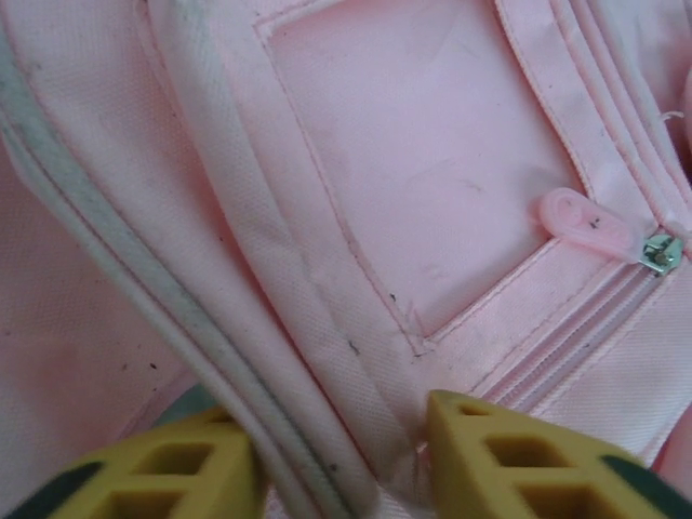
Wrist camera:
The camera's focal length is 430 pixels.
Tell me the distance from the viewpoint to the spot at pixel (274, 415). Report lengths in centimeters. 7.3 centimeters.
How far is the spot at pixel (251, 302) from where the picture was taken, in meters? 0.073 meters.
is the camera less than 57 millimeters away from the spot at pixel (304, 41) Nope.
